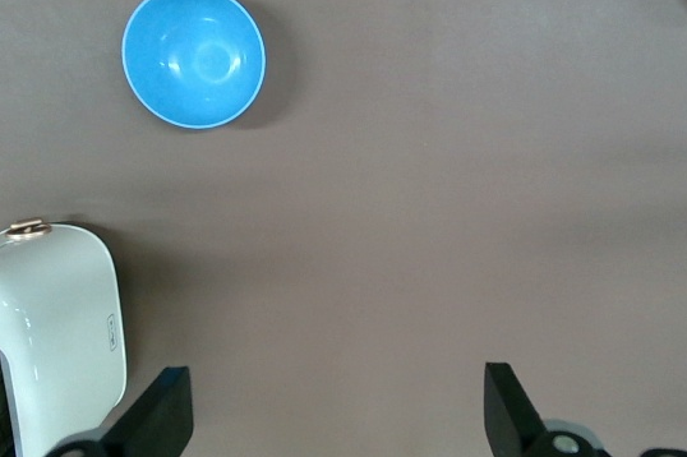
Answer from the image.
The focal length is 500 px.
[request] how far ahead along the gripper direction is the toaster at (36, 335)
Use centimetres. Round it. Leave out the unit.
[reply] 25
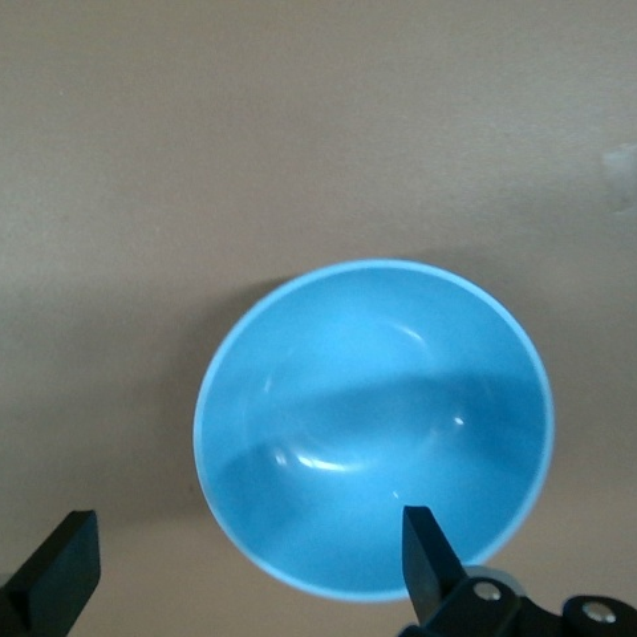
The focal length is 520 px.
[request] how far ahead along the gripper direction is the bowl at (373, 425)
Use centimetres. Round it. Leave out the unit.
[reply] 7
